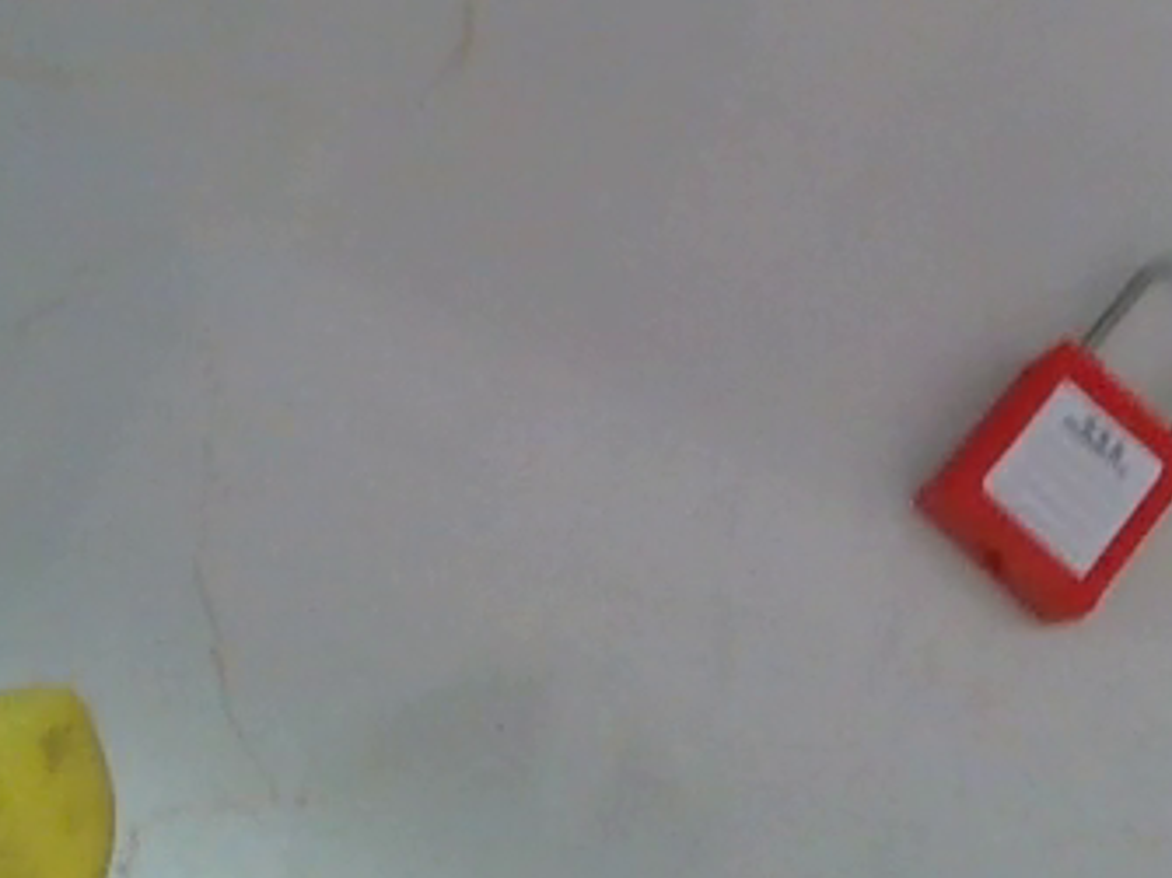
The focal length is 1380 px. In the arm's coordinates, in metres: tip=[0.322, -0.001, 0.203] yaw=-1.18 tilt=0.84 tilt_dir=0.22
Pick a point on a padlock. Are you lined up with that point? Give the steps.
Padlock: pixel (1079, 466)
Spot straight below the gripper: (531, 780)
Error right in the image ≈ 0.107 m
Error up in the image ≈ 0.059 m
Image right, in the arm's axes = (cos(yaw), sin(yaw)) = (cos(-1.18), sin(-1.18)) = (0.381, -0.925)
Image up, in the arm's axes = (-sin(yaw), cos(yaw)) = (0.925, 0.381)
Move = error right * image right + error up * image up = 0.107 * (0.381, -0.925) + 0.059 * (0.925, 0.381) = (0.095, -0.076) m
Target = tip + move = (0.322, -0.001) + (0.095, -0.076) = (0.417, -0.077) m
Length of the move = sqrt(0.095^2 + (-0.076)^2) = 0.122 m
Lined up (within 0.02 m)? 0.122 >= 0.02, so no
